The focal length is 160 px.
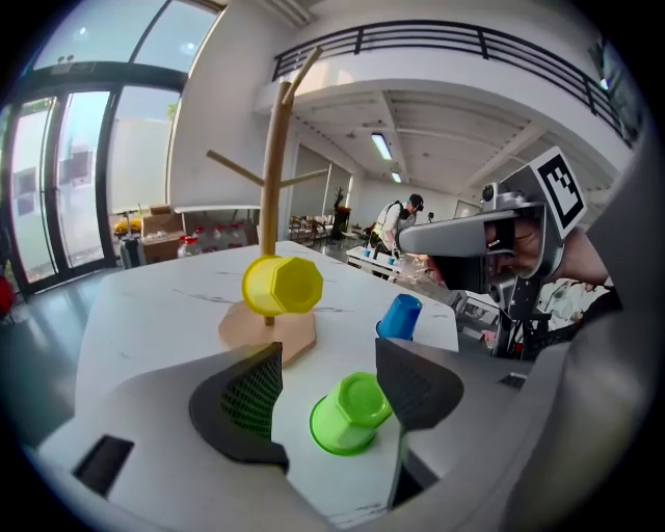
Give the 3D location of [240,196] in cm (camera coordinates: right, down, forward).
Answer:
(-148.7, -111.1, 234.4)

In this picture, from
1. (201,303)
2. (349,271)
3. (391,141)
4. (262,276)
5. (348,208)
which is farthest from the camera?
(348,208)

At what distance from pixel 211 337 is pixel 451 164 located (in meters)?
4.746

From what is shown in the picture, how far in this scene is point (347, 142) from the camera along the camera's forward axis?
343.8cm

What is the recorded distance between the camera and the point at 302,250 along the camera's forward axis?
0.631 meters

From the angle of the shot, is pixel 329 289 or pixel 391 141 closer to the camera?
pixel 329 289

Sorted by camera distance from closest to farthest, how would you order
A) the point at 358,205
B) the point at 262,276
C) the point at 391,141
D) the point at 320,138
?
the point at 262,276
the point at 391,141
the point at 320,138
the point at 358,205

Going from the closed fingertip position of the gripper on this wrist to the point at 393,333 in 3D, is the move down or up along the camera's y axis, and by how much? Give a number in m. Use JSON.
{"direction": "down", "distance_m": 0.068}

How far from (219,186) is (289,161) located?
1599 millimetres

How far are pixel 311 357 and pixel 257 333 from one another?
8.9 cm

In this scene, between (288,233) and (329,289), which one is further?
(288,233)

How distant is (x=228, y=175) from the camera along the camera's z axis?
201.7cm

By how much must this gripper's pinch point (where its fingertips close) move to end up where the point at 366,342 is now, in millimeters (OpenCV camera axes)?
(57, 83, 135)

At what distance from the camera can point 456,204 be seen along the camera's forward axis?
437.9 centimetres

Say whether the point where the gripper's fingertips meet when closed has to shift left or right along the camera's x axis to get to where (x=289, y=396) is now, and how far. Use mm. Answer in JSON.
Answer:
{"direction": "left", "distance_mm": 53}

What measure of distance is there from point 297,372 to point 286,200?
11.686ft

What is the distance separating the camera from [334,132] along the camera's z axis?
2.993m

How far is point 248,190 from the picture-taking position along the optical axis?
243.2cm

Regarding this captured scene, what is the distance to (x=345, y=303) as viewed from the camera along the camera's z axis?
343 millimetres

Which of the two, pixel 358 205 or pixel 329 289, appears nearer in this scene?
pixel 329 289

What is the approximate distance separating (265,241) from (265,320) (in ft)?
0.420

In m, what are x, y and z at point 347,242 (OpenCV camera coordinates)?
(0.659, -0.672, 5.283)

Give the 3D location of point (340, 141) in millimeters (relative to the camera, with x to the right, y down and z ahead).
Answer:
(313, -3123, 3459)

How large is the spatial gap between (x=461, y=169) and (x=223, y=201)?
514.0 centimetres

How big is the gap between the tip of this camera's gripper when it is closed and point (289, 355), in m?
0.124

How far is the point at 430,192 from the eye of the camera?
4.717m

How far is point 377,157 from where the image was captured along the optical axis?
3.956 meters
